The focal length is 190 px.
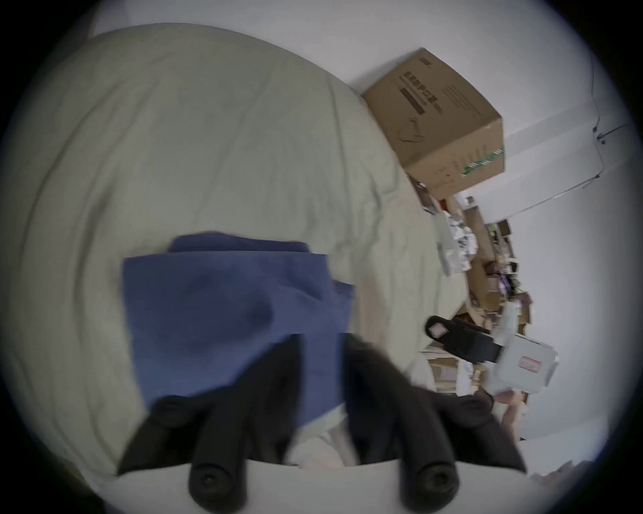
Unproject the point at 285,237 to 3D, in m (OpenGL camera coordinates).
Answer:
(-0.044, 0.025, -0.227)

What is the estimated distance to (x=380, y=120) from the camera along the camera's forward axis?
75.1 cm

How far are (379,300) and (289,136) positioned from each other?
1.076ft

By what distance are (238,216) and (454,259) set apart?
2.576 feet

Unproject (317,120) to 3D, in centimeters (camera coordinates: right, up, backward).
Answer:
(-1.0, 32.2, -37.2)

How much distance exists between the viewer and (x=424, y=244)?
0.545 m

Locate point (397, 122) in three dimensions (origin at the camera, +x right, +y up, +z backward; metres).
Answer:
(0.345, 0.623, -0.687)

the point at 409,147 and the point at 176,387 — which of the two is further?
the point at 409,147

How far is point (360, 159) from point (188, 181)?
399mm

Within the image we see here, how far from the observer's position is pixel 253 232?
20.2 centimetres

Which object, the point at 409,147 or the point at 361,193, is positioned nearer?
the point at 361,193

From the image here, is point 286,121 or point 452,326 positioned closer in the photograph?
point 452,326

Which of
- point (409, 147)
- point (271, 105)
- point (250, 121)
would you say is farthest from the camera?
point (409, 147)

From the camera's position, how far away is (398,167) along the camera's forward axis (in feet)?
2.102

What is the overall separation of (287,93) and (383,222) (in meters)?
0.388

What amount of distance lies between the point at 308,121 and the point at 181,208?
33.3 centimetres

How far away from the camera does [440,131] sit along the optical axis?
0.548m

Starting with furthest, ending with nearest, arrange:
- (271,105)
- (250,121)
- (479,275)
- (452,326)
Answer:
(479,275) → (271,105) → (250,121) → (452,326)

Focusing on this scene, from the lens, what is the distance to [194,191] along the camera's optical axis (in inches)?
6.59

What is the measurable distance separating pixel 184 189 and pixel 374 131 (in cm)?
71.9

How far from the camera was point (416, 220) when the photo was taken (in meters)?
0.563

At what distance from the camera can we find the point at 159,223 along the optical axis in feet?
0.452

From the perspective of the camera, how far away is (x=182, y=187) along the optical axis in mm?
159
